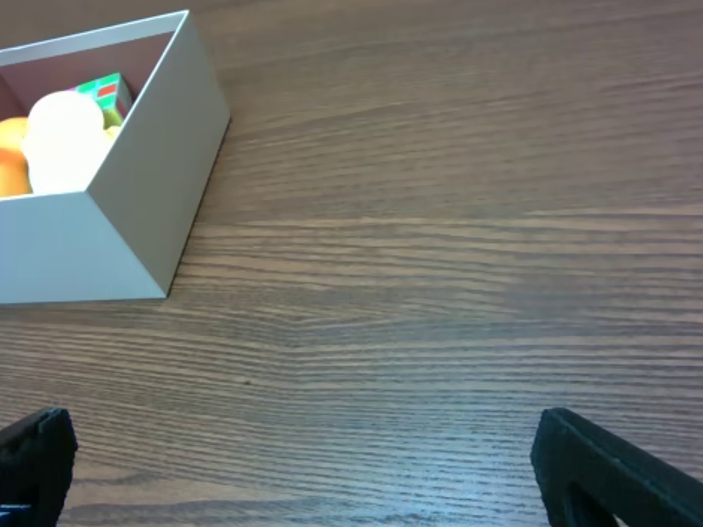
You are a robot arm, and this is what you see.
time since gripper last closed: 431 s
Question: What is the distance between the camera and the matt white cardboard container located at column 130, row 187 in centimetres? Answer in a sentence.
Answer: It's 25.1 centimetres away.

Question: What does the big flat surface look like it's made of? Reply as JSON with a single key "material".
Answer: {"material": "wood"}

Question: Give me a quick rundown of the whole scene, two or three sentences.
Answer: A pale open box sits at the upper left on a brown wood-grain surface, holding a few items including a rounded white one, something orange and a colourful cube-like one. The rest of the surface is empty. Two dark gripper fingers poke in at the lower left and lower right.

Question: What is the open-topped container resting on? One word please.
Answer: Table

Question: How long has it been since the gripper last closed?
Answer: The gripper last closed 431 s ago.

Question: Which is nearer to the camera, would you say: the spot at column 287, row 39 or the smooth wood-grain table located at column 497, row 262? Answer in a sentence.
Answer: The smooth wood-grain table located at column 497, row 262 sits closer.

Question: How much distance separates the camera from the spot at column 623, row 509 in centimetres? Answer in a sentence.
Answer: The camera is 7.4 centimetres from the spot at column 623, row 509.

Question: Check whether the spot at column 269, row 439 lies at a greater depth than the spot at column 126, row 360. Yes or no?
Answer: no

